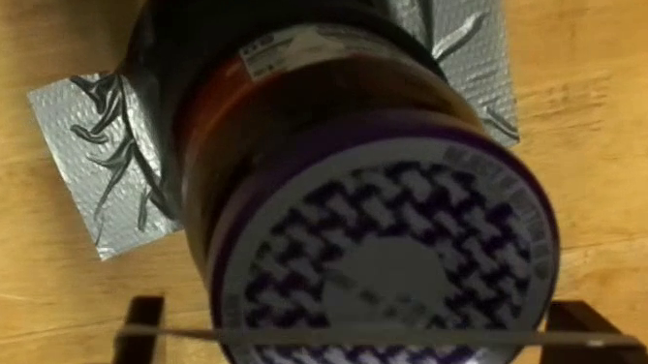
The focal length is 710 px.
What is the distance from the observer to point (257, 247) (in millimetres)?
123

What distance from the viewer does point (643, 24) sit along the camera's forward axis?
274mm

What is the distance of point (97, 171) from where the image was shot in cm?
25.1

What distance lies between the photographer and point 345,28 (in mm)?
179

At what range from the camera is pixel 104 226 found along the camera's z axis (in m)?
0.262

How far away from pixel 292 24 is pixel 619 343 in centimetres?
10.1

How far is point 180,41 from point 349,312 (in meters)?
0.109

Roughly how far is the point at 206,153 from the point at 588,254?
21.4 centimetres

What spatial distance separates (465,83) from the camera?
26.9 cm

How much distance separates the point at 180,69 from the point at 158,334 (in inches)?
3.36

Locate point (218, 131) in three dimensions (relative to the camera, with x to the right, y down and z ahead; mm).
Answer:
(-22, -11, 149)

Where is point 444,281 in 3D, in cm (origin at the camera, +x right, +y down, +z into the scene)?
(2.2, 1.8, 13.4)

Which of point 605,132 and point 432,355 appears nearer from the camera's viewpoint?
point 432,355

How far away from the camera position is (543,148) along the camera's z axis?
0.287m

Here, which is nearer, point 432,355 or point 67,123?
point 432,355

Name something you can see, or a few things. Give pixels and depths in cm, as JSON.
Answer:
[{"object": "elastic", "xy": [374, 338], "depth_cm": 13.4}]

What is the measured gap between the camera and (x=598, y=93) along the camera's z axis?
28.3 centimetres

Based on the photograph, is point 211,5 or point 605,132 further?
point 605,132
